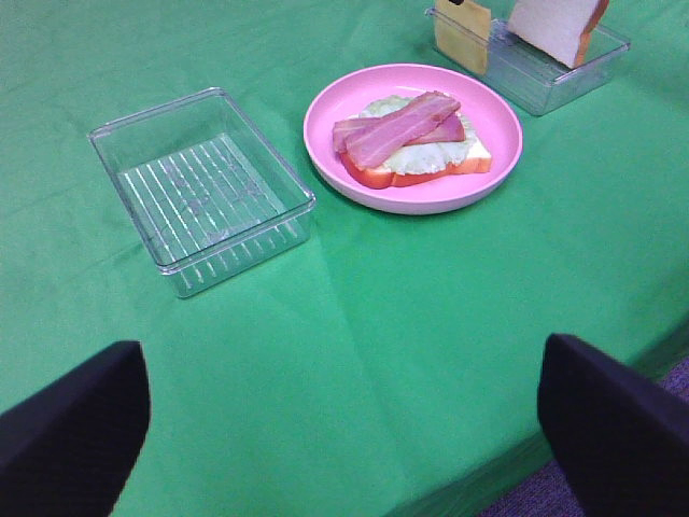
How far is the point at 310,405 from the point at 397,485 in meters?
0.076

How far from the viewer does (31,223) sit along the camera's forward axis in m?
0.478

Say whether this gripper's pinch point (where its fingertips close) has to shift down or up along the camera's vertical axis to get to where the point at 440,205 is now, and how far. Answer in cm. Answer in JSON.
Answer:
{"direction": "up", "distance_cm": 5.8}

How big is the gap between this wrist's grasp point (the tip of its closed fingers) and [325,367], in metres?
0.273

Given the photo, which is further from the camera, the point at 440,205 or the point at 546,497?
the point at 546,497

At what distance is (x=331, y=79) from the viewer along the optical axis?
0.624 meters

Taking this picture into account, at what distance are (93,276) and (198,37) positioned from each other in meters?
0.378

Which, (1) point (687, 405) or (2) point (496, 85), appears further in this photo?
(2) point (496, 85)

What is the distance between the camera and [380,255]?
45.4 cm

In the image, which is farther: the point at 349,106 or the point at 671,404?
the point at 349,106

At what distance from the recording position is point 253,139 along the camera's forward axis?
1.634 ft

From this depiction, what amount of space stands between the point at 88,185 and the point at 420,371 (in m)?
0.353

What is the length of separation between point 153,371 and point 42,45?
1.645ft

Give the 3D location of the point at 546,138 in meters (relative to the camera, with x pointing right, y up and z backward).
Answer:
(0.211, 0.100, -0.554)

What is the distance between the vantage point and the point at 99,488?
0.099 meters

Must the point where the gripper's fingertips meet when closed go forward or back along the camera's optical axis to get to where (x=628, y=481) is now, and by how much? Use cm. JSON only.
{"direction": "back", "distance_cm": 3.1}

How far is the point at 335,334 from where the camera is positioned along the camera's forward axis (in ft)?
1.325

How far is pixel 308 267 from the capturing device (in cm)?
44.5

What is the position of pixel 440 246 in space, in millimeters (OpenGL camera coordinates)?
(85, -10, -460)

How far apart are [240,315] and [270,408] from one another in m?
0.081

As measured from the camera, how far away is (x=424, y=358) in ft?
1.284

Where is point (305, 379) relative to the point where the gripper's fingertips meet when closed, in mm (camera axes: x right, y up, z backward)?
(-26, -72, -259)

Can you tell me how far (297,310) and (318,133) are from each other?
7.76 inches

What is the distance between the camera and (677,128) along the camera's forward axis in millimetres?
564

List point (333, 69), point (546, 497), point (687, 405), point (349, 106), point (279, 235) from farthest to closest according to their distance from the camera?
point (546, 497)
point (333, 69)
point (349, 106)
point (279, 235)
point (687, 405)

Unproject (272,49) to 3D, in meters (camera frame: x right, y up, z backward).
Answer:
(-0.087, 0.232, -0.667)

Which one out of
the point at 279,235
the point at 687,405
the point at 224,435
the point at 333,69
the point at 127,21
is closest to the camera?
the point at 687,405
